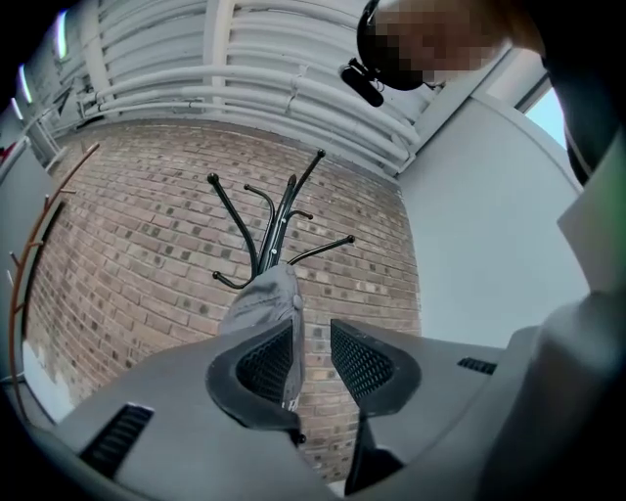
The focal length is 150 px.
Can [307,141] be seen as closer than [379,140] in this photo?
No

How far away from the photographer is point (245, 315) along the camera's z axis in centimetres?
15.0

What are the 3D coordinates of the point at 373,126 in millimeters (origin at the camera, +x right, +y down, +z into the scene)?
(531, -1089, 1037)

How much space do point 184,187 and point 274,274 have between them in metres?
0.828

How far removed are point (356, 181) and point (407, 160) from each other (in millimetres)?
515

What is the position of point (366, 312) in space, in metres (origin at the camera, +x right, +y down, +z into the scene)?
(0.258, 0.310, 0.665)

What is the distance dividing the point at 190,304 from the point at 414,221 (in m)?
1.485

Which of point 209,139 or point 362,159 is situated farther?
point 362,159

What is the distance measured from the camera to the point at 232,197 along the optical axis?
2.175 ft

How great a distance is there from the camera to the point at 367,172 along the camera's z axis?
118.5cm

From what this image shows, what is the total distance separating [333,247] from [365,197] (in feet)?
2.702

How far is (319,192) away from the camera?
87.3 centimetres

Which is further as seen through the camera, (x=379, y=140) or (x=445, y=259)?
(x=379, y=140)

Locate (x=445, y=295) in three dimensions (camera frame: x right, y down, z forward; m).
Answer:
(0.787, 0.273, 0.686)

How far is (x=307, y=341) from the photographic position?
0.535 m

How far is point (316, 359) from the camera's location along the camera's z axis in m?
0.515

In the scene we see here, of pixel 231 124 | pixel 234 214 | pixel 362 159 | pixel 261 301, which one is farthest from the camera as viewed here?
pixel 362 159

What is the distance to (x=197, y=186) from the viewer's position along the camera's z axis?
616 millimetres

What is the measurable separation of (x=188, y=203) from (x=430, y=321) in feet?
4.874

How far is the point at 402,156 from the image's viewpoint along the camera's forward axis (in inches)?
38.39

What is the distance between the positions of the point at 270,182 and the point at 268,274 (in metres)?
0.755

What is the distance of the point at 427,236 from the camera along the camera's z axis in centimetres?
91.3

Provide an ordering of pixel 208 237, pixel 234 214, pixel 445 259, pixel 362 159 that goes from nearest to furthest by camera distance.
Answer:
pixel 234 214 < pixel 208 237 < pixel 445 259 < pixel 362 159
